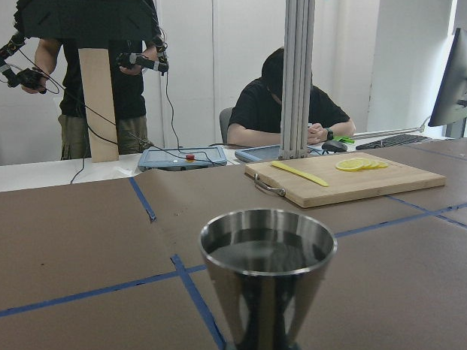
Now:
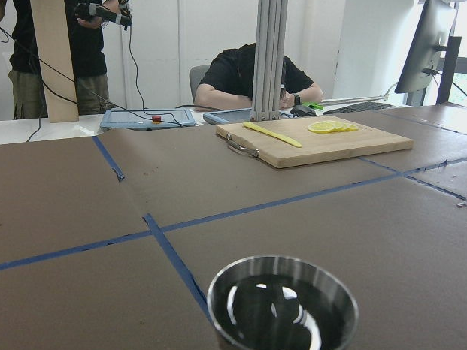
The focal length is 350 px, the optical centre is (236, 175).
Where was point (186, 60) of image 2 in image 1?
[221, 98]
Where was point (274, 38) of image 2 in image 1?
[300, 80]
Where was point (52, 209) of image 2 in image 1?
[89, 249]
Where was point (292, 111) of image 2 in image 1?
[324, 146]
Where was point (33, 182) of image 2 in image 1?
[74, 223]
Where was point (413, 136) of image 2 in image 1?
[447, 172]
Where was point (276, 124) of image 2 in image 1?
[304, 162]
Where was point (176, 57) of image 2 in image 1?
[211, 96]
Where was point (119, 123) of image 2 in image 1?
[155, 162]
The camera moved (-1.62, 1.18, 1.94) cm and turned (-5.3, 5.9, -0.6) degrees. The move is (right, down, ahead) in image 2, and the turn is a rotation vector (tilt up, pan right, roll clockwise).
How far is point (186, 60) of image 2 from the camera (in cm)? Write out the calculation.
In image 1: (221, 98)
Lens distortion: small
Corrected for the turn = (221, 98) rotated by (5.3, -5.9, 0.6) degrees = (185, 62)
Parallax in y = 62 - 60 = 2 px, too small to triangulate
Depth by eye ≈ 267.8 cm
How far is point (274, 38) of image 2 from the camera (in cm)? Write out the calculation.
In image 1: (300, 80)
Lens distortion: small
Corrected for the turn = (300, 80) rotated by (5.3, -5.9, 0.6) degrees = (266, 46)
Parallax in x = 266 - 274 = -8 px, too small to triangulate
Depth by eye ≈ 78.5 cm
